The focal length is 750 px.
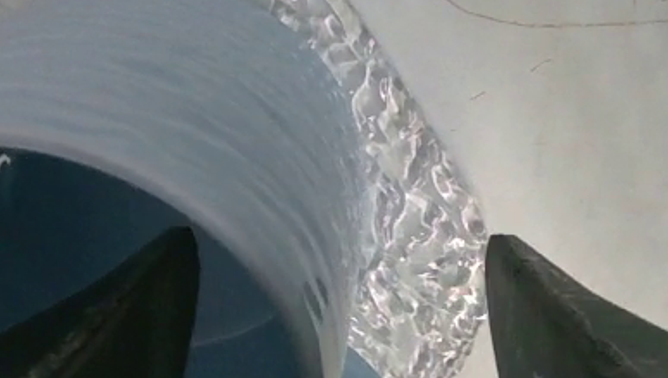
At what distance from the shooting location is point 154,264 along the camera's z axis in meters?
0.122

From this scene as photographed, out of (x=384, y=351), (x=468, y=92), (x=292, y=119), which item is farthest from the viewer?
(x=384, y=351)

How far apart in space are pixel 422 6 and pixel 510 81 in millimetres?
29

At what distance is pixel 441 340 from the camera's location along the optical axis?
21.1 centimetres

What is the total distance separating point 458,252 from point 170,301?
0.313 feet

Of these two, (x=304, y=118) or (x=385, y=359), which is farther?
(x=385, y=359)

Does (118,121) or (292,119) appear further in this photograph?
(292,119)

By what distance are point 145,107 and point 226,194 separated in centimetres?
1.8

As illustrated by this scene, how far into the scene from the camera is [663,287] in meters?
0.202

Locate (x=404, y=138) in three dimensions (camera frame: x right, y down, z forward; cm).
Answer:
(1.8, -1.3, 18.6)

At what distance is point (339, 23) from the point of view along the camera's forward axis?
0.571ft

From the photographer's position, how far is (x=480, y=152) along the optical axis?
7.36 inches

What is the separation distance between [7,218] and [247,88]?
0.263 ft

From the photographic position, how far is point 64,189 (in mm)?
183

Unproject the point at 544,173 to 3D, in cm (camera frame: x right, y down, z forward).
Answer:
(5.4, -0.4, 18.9)

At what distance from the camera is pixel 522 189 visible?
0.626ft

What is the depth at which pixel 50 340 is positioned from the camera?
0.301 feet
